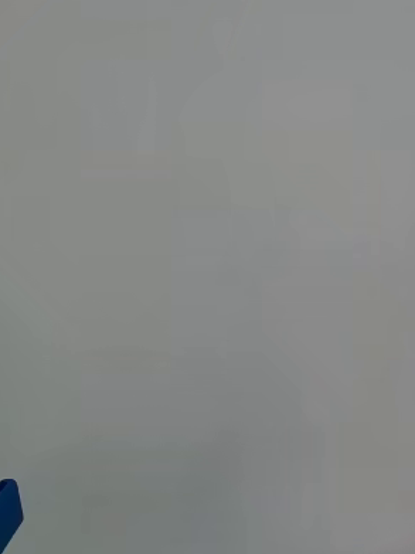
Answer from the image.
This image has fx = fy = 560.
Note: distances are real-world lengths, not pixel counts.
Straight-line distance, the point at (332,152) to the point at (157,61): 8 cm.
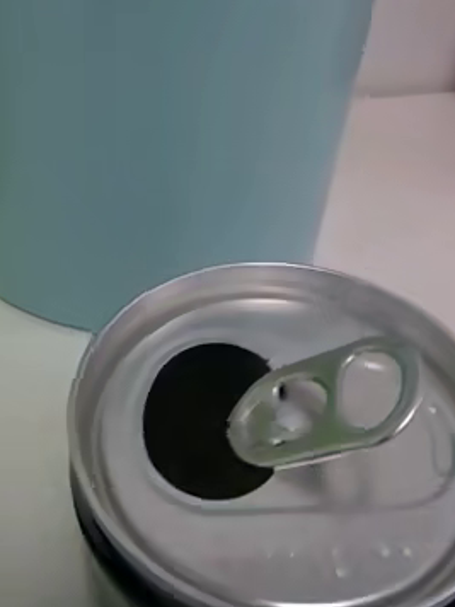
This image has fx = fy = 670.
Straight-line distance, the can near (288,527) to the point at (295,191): 16 cm.
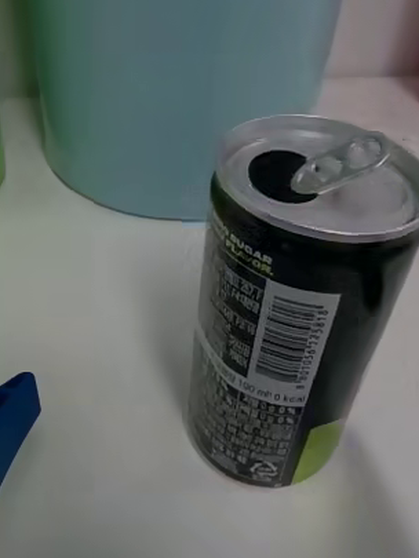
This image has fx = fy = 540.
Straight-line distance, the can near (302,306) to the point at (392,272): 2 cm.
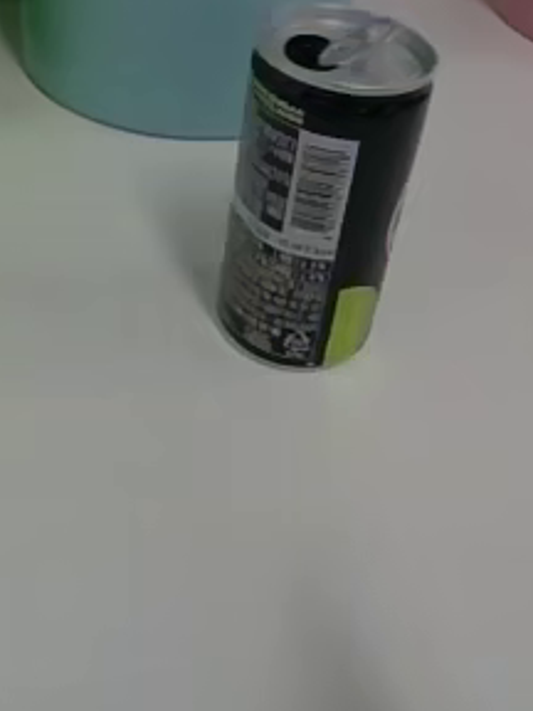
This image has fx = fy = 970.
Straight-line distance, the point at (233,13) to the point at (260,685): 25 cm.
